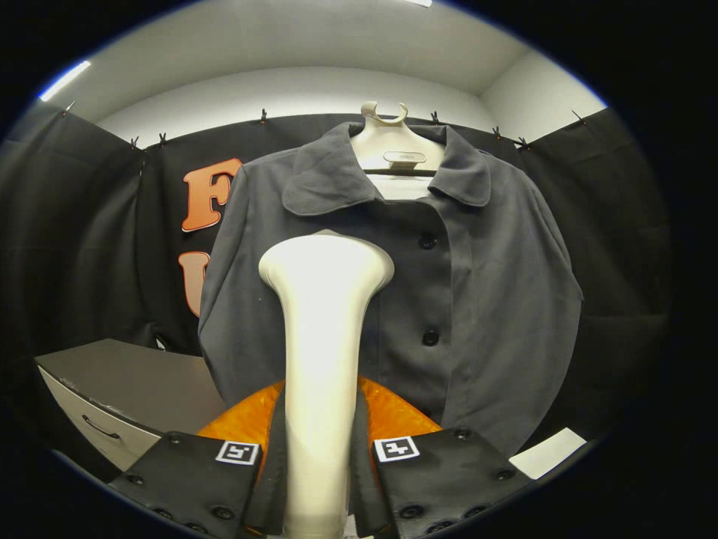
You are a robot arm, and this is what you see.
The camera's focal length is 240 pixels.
### What depth would a depth sensor at the camera report for the grey counter located at (132, 382) (inches)? Answer in JSON.
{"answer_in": 10.1}

### Along the viewing direction, how far away is the spot at (401, 140) (inches)? Answer in JSON.
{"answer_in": 11.1}

### So how far away from us is the spot at (485, 242) in this picture (inches)? Answer in JSON.
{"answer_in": 9.7}

